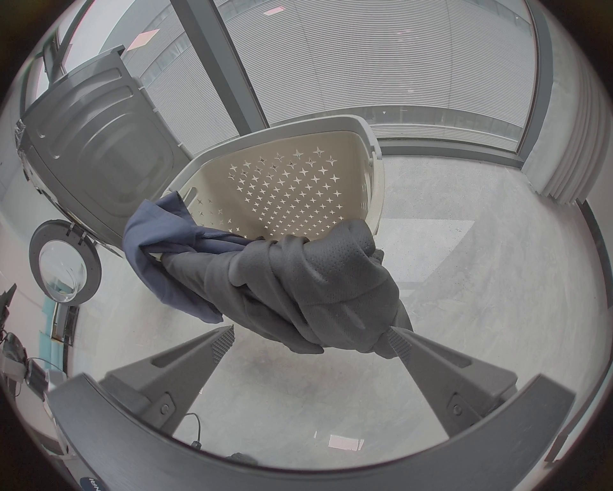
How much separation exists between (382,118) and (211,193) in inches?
30.79

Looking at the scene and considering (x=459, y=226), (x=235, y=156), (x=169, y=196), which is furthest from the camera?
(x=459, y=226)

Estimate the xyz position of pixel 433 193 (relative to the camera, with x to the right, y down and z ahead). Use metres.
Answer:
(0.466, -0.191, 0.511)

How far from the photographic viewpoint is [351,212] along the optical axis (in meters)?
0.36

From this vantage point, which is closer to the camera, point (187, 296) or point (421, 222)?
point (187, 296)

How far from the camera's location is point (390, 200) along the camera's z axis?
0.55 m

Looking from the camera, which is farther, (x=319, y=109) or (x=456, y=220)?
(x=319, y=109)

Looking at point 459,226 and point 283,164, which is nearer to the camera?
point 283,164

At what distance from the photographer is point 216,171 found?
1.105ft

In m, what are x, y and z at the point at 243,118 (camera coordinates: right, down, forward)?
(-0.268, -0.527, 0.561)

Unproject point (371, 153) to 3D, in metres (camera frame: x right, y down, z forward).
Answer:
(0.065, -0.093, 0.150)

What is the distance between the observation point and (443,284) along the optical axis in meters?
0.35

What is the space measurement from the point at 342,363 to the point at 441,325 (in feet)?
0.84

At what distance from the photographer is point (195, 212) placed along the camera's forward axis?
1.086ft

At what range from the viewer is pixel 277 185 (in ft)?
1.19

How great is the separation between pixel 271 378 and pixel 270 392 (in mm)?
36

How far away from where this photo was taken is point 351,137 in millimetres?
217

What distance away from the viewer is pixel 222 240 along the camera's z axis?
12.50 inches

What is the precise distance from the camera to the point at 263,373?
35.5 cm

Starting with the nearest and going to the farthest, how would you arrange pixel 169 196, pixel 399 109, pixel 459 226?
pixel 169 196, pixel 459 226, pixel 399 109

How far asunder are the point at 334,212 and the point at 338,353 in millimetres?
338

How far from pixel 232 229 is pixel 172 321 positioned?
477mm

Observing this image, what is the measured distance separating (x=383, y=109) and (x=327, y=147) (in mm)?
628
